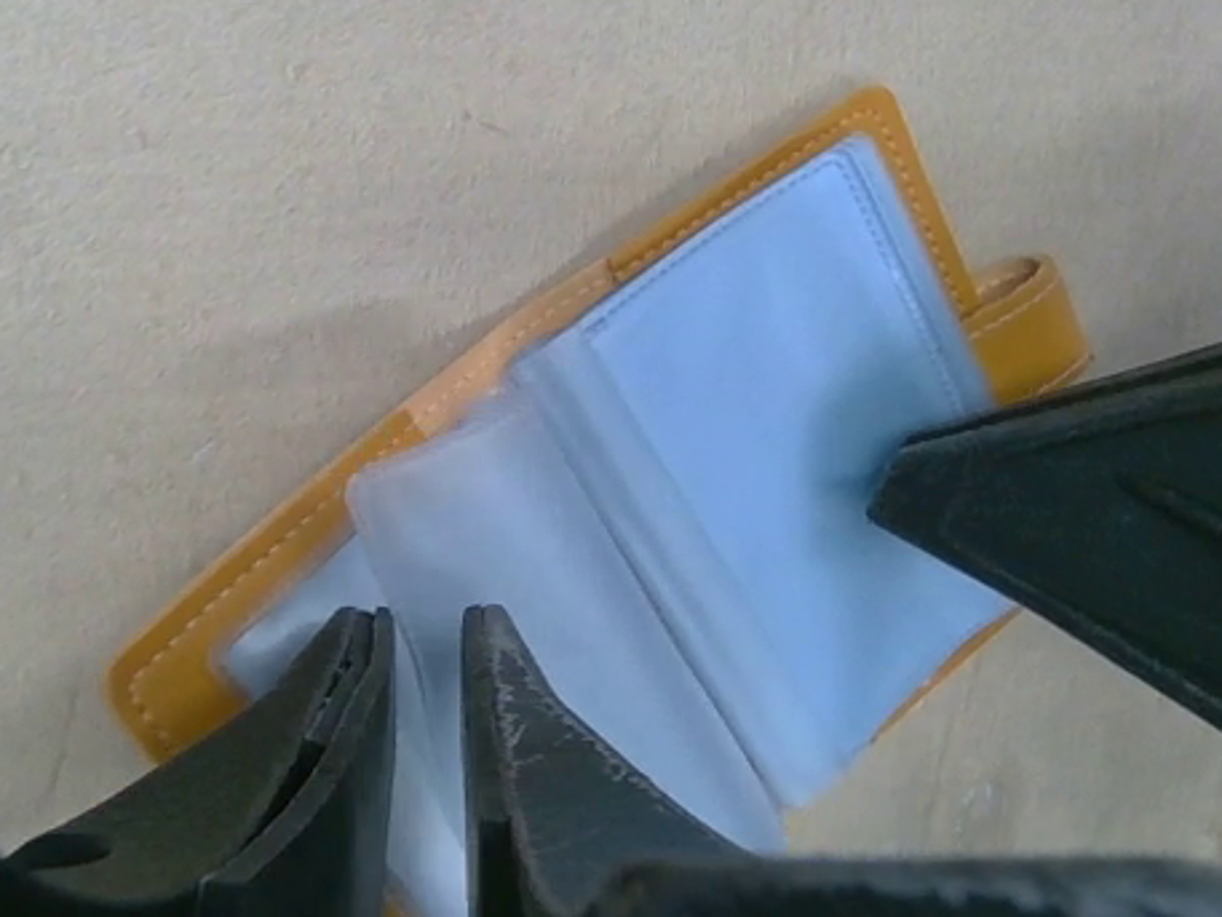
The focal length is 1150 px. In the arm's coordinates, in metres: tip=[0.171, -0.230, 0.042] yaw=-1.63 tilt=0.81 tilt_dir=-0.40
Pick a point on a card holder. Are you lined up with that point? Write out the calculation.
Card holder: pixel (613, 485)
Where the gripper would land, going straight down: (367, 588)
Gap right in the picture ≈ 0.038 m
Gap up in the picture ≈ 0.015 m
Picture right, in the arm's axes = (cos(yaw), sin(yaw)) = (cos(-1.63), sin(-1.63)) = (-0.059, -0.998)
Picture up, in the arm's axes = (-sin(yaw), cos(yaw)) = (0.998, -0.059)
Move = gap right × picture right + gap up × picture up = 0.038 × (-0.059, -0.998) + 0.015 × (0.998, -0.059) = (0.013, -0.039) m
Goal = tip + move = (0.171, -0.230) + (0.013, -0.039) = (0.184, -0.269) m
Length of the move = √(0.013² + (-0.039)²) = 0.041 m
Lined up (within 0.02 m)? 0.041 ≥ 0.02, so no
